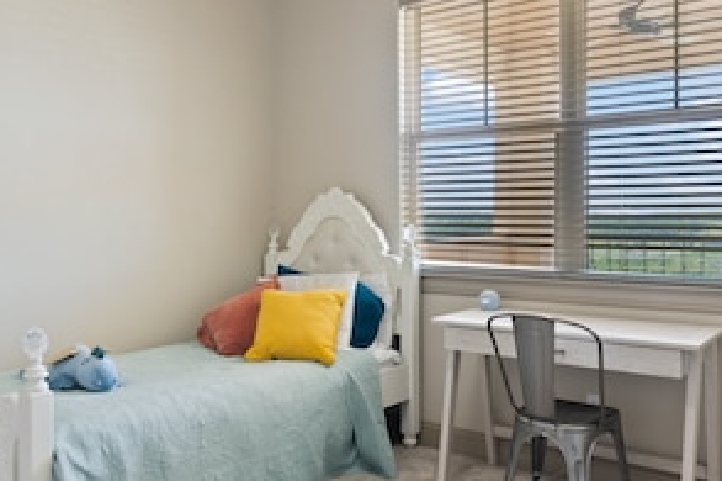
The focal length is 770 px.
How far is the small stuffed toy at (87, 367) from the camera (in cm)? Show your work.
Edges: (47, 371), (119, 373)
True size: about 25.9 cm
Size in pixels = sqrt((119 - 47)^2 + (373 - 371)^2) = 72 px
Distance from the camera = focal length * true size / size in pixels = 770 * 25.9 / 72 = 277.0 cm
